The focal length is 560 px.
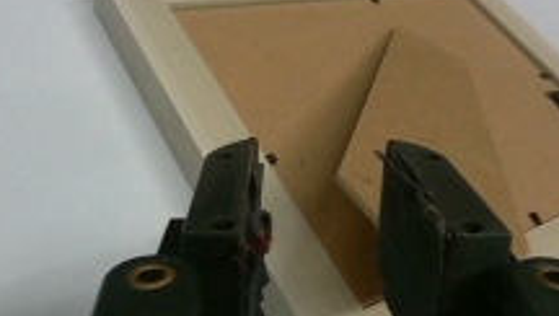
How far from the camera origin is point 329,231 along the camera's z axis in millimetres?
197

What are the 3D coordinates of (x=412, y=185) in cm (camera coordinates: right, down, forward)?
(2.1, 0.4, 9.1)

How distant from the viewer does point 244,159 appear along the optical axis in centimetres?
9.9

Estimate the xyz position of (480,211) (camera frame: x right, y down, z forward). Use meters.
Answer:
(0.029, 0.008, 0.081)

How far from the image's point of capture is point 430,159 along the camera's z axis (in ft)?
0.326

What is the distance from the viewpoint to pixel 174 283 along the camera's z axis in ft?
0.227

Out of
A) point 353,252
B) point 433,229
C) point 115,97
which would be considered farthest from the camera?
point 115,97

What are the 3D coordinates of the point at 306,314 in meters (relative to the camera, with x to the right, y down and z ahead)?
(0.008, 0.047, 0.169)

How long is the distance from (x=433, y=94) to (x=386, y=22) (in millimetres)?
85

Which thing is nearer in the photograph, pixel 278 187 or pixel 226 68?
pixel 278 187

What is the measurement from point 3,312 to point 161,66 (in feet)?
0.348

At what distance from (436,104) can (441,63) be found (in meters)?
0.056

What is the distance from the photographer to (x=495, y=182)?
7.53 inches

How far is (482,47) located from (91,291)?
0.251 meters

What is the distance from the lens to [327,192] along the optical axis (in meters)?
0.210

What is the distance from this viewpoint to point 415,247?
0.285 ft

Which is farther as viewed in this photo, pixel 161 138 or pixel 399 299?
pixel 161 138

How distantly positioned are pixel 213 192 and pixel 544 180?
21.8 cm

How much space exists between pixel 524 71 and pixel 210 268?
0.959ft

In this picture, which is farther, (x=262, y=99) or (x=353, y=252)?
(x=262, y=99)

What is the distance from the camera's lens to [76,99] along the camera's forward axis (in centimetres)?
22.1

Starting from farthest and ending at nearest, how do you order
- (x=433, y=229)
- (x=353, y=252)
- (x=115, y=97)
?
(x=115, y=97)
(x=353, y=252)
(x=433, y=229)

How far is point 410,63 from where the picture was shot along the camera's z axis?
255mm
